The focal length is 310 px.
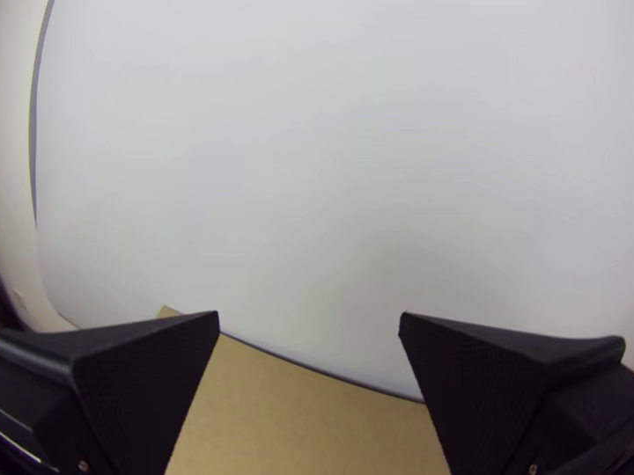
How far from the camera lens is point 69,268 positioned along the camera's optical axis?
1.780ft

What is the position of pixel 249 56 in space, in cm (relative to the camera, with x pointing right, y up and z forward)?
(-8.0, 21.9, 31.4)

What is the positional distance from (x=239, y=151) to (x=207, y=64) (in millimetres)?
126

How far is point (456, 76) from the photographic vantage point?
0.299 metres

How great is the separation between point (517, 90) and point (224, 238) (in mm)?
465

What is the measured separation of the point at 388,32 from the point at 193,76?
0.247 m

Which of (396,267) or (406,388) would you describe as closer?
(396,267)

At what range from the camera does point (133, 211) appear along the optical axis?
440 mm

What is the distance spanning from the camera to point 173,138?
37.3 cm

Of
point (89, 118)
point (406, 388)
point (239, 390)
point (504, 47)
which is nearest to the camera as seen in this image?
point (504, 47)

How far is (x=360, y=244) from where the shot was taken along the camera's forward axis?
428 millimetres

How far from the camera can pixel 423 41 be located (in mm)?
284

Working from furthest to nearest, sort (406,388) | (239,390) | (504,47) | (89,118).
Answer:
1. (406,388)
2. (239,390)
3. (89,118)
4. (504,47)

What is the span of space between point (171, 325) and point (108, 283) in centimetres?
62.6

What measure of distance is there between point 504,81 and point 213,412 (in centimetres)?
64.1

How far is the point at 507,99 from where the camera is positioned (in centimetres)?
30.1

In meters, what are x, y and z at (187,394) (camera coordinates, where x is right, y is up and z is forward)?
(-0.039, -0.047, 0.077)

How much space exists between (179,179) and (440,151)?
359mm

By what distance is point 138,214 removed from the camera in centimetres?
44.1

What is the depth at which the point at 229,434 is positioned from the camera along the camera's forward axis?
39.7 cm

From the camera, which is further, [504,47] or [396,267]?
[396,267]

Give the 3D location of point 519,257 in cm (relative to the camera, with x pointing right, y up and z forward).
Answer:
(32.6, -3.1, 41.0)

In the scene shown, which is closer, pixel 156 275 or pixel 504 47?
pixel 504 47
